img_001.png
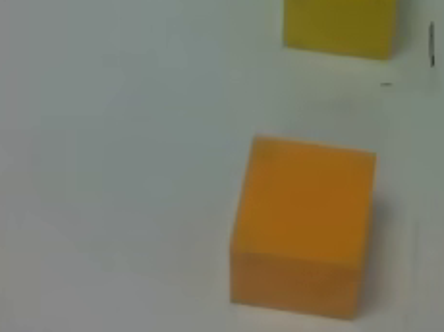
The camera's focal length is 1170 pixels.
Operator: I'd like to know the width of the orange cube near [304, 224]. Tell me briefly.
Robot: 42 mm or so.
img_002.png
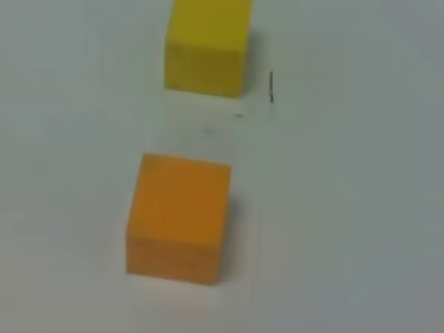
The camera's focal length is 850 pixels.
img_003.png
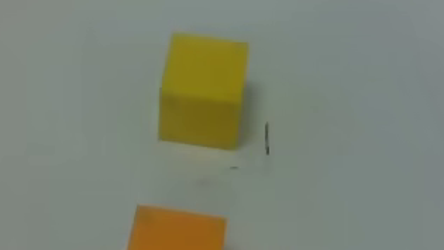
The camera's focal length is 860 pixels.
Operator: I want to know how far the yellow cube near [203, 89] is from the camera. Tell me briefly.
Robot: Somewhere near 423 mm.
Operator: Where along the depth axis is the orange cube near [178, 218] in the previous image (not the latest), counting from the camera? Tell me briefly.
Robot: About 363 mm from the camera.
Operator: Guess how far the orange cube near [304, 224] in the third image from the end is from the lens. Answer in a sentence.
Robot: That's 363 mm.
